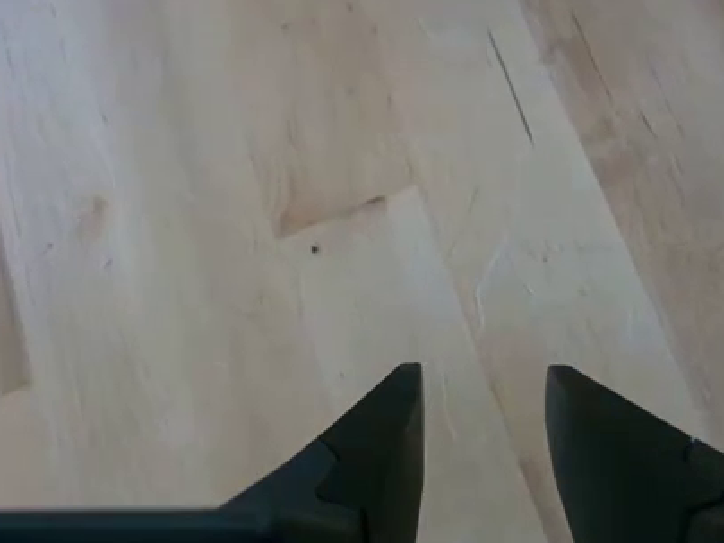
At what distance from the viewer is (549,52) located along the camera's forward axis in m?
0.159

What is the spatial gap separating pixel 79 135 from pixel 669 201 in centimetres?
18.1

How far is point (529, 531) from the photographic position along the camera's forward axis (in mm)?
138

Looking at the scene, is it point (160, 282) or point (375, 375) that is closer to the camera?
point (375, 375)

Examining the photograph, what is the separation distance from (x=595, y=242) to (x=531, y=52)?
0.058 m

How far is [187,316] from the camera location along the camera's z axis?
6.96 inches

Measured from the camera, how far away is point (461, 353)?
0.151 meters

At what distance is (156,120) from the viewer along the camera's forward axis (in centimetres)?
19.2

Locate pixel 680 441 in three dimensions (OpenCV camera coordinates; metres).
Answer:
(0.041, 0.022, 0.069)

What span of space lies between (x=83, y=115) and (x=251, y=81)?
5.9 centimetres

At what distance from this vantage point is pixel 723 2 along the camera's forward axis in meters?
0.147

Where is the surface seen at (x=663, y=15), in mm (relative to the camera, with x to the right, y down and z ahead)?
(83, -71, 151)

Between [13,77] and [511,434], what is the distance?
200mm

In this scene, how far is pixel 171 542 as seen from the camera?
3.6 cm

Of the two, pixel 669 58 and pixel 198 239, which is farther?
pixel 198 239

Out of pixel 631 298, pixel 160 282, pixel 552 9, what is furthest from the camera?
pixel 160 282

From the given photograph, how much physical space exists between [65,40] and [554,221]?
0.173 m

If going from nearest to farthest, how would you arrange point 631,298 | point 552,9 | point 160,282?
point 631,298 → point 552,9 → point 160,282

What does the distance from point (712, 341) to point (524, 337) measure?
4.6 centimetres

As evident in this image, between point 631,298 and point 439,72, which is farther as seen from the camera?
point 439,72

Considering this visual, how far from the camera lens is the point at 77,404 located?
0.598 ft

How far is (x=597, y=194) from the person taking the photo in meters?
0.148

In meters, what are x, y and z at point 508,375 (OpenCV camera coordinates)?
(0.038, 0.027, 0.147)
